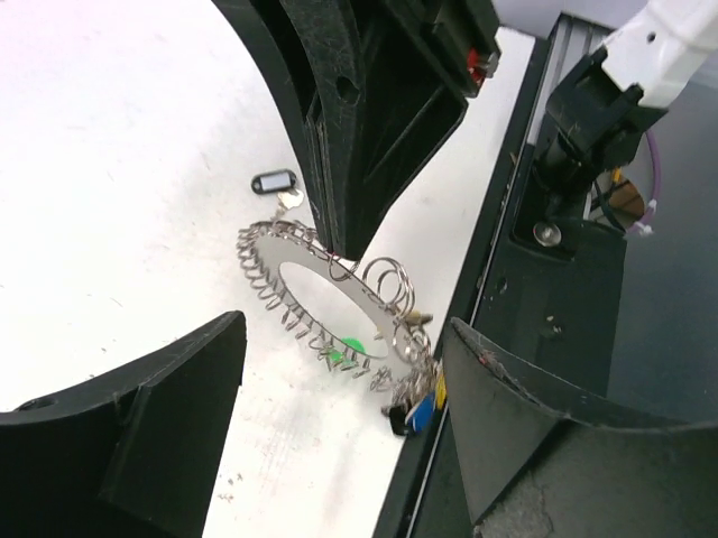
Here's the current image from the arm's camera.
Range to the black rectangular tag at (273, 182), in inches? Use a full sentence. The estimated depth of the black rectangular tag at (273, 182) from the camera is 18.4 inches.
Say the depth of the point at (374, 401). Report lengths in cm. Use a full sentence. The point at (374, 401) has a depth from the camera of 38.3 centimetres.
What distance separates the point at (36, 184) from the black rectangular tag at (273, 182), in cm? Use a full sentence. The point at (36, 184) and the black rectangular tag at (273, 182) sit about 24.5 centimetres from each other.
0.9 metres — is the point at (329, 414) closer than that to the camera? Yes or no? Yes.
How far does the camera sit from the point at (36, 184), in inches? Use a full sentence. Seen from the camera, the point at (36, 184) lies at a depth of 17.8 inches.
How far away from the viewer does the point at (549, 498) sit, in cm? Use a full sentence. The camera sees the point at (549, 498) at a depth of 6.5 centimetres.
